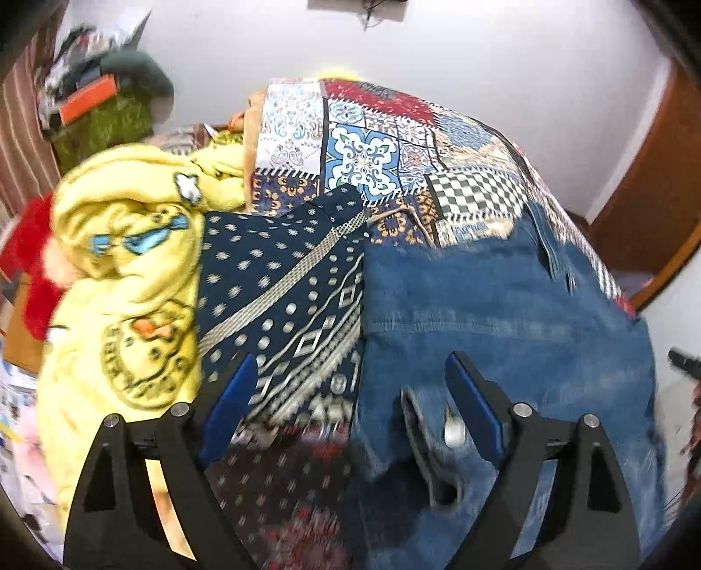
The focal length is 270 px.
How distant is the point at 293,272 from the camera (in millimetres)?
257

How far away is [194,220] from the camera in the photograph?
0.811 feet

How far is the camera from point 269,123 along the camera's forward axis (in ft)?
1.079

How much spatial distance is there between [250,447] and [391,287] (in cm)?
17.8

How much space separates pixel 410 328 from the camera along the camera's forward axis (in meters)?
0.203

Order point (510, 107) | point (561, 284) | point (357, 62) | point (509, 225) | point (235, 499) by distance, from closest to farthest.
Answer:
point (235, 499), point (561, 284), point (509, 225), point (357, 62), point (510, 107)

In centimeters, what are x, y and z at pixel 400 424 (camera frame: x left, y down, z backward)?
(-3.3, 9.4, -16.1)

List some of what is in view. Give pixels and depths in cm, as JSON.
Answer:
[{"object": "patchwork bedspread", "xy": [368, 149], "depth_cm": 39.7}]

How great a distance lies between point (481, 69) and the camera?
87.1 centimetres

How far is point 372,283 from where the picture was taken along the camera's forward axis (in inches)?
9.18

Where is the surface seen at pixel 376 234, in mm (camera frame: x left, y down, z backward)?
(-36, -69, -374)

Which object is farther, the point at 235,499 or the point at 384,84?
the point at 384,84

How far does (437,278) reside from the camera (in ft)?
0.800

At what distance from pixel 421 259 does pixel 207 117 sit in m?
1.373

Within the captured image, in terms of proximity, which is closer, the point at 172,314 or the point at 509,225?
the point at 172,314

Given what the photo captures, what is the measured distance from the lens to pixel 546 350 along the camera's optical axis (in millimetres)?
209

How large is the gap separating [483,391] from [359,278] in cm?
19.4

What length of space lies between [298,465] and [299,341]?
10.1 cm
